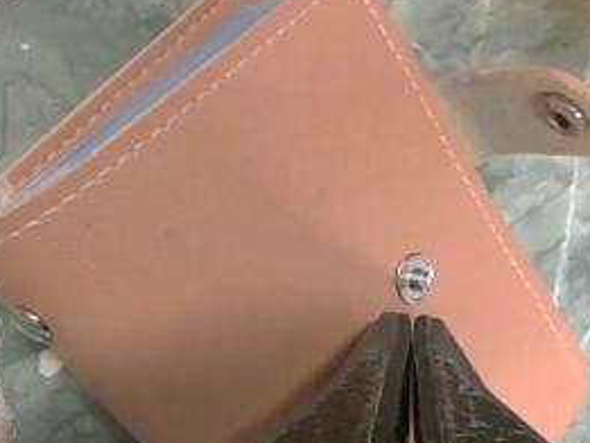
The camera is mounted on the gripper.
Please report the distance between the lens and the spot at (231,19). 15.1 cm
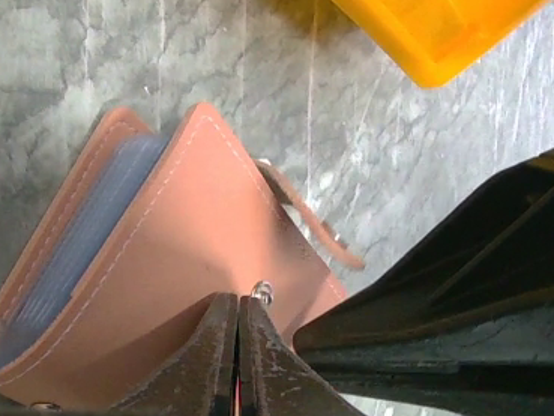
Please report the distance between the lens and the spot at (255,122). 19.2 cm
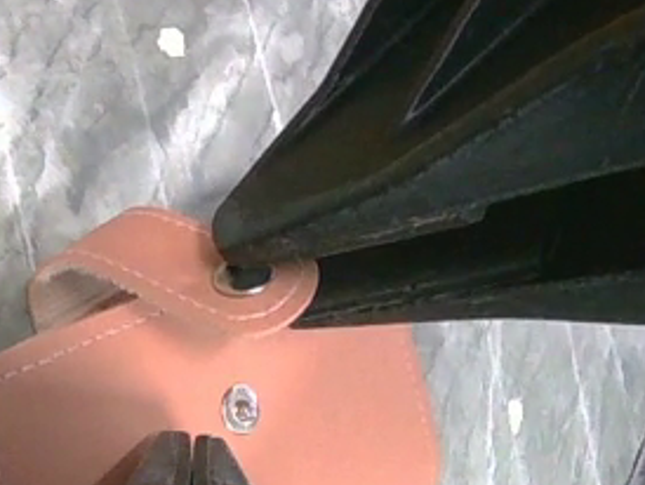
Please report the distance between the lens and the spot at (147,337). 14.7 cm
